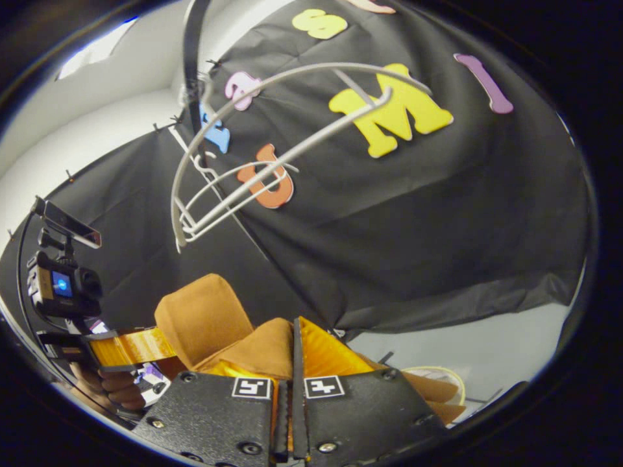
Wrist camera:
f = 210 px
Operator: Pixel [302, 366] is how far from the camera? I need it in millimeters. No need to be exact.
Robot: roughly 84 mm
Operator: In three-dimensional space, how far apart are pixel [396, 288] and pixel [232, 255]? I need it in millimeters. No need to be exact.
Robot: roughly 828 mm
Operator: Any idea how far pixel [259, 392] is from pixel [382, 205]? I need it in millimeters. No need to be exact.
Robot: roughly 749 mm
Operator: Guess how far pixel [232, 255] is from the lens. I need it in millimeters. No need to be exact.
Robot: roughly 997 mm
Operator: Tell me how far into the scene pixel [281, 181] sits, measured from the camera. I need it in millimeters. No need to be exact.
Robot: roughly 874 mm
